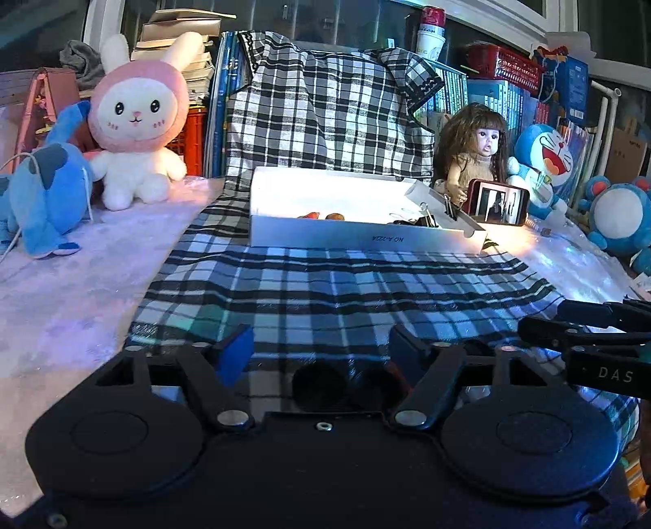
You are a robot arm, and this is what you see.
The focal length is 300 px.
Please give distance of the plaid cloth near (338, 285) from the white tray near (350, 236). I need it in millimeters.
74 millimeters
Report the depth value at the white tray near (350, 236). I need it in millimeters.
329 millimeters
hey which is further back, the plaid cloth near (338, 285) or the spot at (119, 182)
The spot at (119, 182)
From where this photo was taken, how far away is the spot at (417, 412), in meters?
0.061 meters
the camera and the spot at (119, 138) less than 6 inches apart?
No
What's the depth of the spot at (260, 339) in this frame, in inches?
8.0 inches
